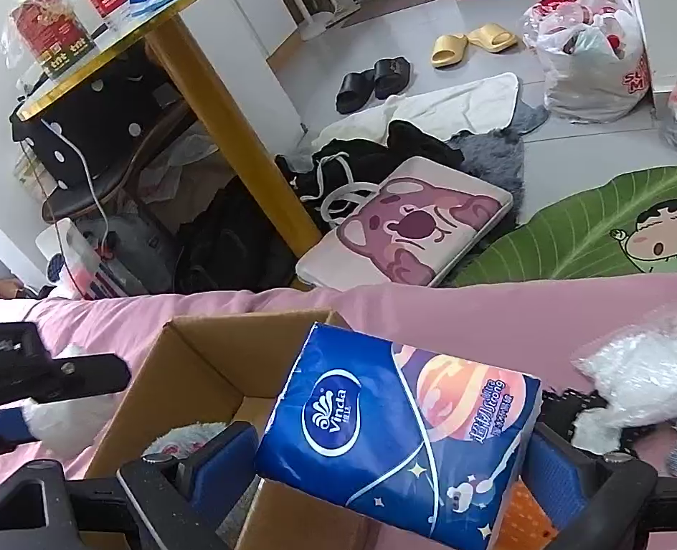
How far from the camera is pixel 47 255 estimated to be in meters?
1.25

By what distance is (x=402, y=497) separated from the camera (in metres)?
0.11

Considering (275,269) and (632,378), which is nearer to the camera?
(632,378)

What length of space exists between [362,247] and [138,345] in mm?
579

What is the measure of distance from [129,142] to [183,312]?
35.11 inches

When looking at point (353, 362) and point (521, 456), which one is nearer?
point (521, 456)

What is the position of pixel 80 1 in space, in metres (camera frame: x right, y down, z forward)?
(-0.436, -0.454, 0.728)

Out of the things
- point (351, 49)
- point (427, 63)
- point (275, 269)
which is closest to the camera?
point (275, 269)

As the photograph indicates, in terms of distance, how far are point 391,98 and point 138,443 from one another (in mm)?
1480

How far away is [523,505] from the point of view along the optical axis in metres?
0.22

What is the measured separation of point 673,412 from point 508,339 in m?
0.12

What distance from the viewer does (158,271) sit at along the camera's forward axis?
132.7 cm

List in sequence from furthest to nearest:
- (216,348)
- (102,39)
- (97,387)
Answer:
(102,39), (216,348), (97,387)

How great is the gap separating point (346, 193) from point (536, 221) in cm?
43.2

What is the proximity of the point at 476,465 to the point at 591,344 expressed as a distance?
7.61 inches

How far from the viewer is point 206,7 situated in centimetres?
139.2

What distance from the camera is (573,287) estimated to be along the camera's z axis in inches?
12.66

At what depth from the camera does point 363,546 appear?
0.27 metres

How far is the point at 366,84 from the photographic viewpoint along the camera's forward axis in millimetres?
1738

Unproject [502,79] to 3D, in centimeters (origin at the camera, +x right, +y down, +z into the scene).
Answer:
(46.2, -57.3, 142.3)

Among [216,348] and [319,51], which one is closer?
[216,348]

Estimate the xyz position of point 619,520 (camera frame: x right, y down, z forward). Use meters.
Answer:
(0.041, 0.037, 0.066)

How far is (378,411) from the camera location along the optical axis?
12.4 centimetres
